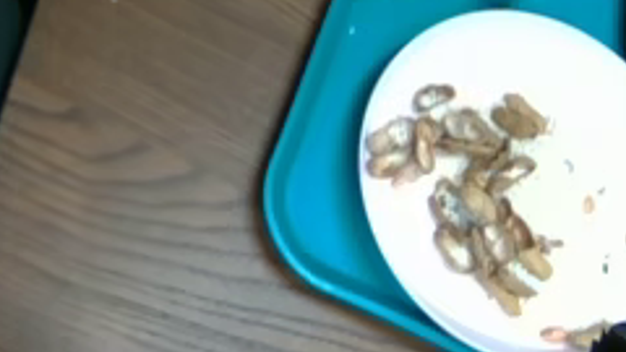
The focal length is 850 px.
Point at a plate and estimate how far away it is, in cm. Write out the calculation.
Position in the image: (606, 196)
Endpoints: (439, 24), (596, 318)
Apparent span = sqrt((596 - 439)**2 + (318 - 24)**2) = 333 px
Physical span ~ 17.1 cm
Distance from the camera = focal length * physical span / apparent span = 850 * 17.1 / 333 = 43.6 cm
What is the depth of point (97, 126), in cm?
43.0
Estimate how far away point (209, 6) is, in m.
0.463
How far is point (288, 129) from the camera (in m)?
0.435
